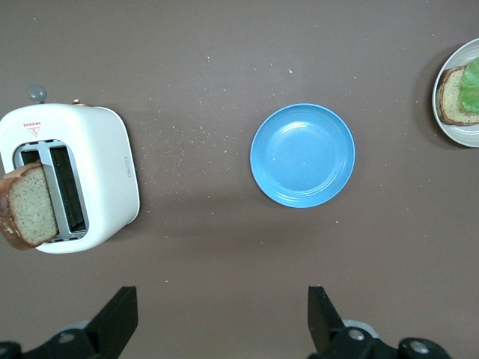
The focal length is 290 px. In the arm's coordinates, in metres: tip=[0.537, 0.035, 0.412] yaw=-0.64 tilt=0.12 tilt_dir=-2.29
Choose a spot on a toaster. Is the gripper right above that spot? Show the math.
Toaster: at (105, 172)
Going straight down, the gripper lands at: (238, 170)
Gap right in the picture: about -0.203 m
Gap up in the picture: about 0.023 m
Picture right, in the arm's axes = (cos(yaw), sin(yaw)) = (cos(-0.64), sin(-0.64)) = (0.802, -0.597)
Picture up, in the arm's axes = (-sin(yaw), cos(yaw)) = (0.597, 0.802)
Move = gap right * picture right + gap up * picture up = -0.203 * (0.802, -0.597) + 0.023 * (0.597, 0.802) = (-0.149, 0.140) m
Goal = tip + move = (0.537, 0.035) + (-0.149, 0.140) = (0.388, 0.175) m
Distance to move = sqrt((-0.149)^2 + 0.140^2) = 0.204 m
Lined up (within 0.02 m)? 0.204 >= 0.02, so no
